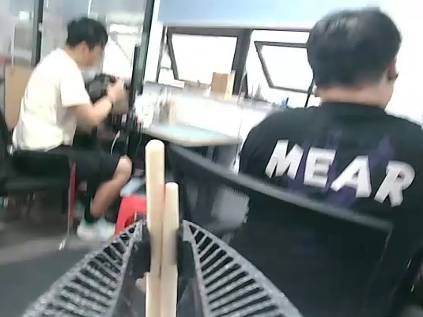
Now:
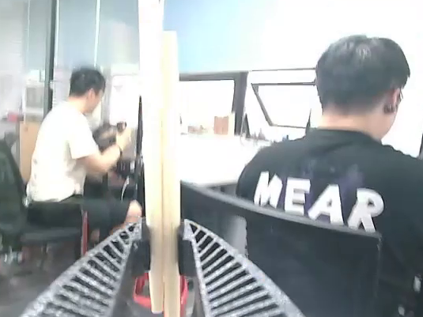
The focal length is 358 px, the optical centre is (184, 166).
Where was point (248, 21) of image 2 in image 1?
out of view
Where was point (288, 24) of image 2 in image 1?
out of view
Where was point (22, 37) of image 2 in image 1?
out of view
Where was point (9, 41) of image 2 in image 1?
out of view
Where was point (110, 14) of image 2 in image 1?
out of view
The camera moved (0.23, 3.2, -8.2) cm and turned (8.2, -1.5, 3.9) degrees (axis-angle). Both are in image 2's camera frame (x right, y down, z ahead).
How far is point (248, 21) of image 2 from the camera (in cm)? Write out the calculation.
Same point in image 1: out of view, so can't triangulate
Estimated depth: about 273.9 cm
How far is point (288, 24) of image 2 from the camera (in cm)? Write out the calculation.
Same point in image 1: out of view, so can't triangulate
Estimated depth: about 254.1 cm
